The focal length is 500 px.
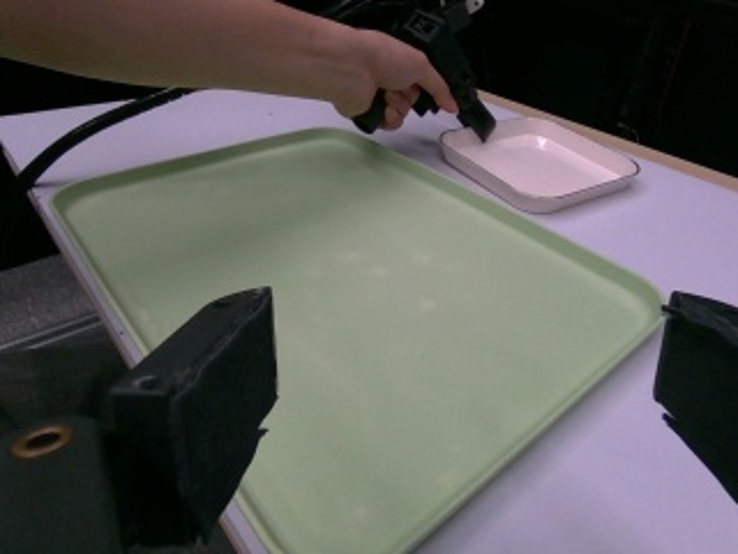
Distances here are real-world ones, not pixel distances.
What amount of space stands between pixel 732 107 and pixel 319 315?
5.257 feet

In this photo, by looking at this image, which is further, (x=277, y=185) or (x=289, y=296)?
(x=277, y=185)

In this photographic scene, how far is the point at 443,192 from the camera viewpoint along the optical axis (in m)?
0.42

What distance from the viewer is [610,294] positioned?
12.32 inches

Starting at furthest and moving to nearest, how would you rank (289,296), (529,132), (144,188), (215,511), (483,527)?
(529,132)
(144,188)
(289,296)
(483,527)
(215,511)

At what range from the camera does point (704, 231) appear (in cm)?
38.1

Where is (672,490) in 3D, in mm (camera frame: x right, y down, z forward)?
(135, 95, 210)

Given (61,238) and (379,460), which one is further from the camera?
(61,238)

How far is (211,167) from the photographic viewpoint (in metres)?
0.46

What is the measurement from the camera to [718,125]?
4.610 ft

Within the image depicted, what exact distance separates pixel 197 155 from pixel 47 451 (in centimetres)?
42.7

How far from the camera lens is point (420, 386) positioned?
0.26 meters

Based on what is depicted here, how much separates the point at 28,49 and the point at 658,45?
166.1 centimetres

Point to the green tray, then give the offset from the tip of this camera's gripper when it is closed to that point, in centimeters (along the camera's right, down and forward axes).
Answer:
[367, 301], offset (-2.0, 0.7, 20.1)

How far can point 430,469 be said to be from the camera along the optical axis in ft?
0.72

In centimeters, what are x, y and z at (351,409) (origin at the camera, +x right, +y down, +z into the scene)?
(-0.8, 6.5, 24.8)

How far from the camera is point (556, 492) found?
0.693 ft

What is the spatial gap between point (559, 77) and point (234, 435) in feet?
5.94
